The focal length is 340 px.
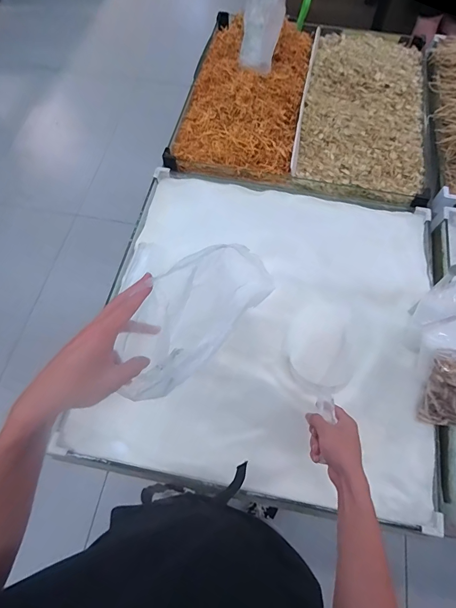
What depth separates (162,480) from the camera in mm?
700

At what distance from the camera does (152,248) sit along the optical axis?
839mm

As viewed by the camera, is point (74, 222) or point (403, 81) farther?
point (74, 222)

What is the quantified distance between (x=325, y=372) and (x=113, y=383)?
471 millimetres

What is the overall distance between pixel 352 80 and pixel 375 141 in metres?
0.305

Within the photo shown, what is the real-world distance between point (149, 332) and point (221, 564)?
0.275m

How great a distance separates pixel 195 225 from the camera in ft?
2.836

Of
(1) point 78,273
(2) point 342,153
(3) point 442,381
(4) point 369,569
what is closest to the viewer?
(4) point 369,569

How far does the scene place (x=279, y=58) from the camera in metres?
1.081

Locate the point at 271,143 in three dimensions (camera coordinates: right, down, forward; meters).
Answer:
(0.127, -0.459, 0.999)

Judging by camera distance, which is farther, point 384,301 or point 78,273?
point 78,273

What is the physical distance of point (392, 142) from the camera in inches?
39.53

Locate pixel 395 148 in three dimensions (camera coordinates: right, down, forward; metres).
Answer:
(0.489, -0.453, 1.002)

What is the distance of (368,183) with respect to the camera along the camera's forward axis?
98.7cm

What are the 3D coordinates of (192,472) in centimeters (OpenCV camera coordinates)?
(-7.1, 34.1, 69.2)

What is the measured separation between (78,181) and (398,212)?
1774 mm

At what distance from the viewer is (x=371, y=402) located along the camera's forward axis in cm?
71.1

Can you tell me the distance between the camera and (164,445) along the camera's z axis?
0.704 m

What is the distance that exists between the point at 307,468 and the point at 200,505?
256 mm

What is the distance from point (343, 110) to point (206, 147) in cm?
44.4

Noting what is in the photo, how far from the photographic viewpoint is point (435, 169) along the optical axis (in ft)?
3.455

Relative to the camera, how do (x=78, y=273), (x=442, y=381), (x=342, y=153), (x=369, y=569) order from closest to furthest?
(x=369, y=569) < (x=442, y=381) < (x=342, y=153) < (x=78, y=273)
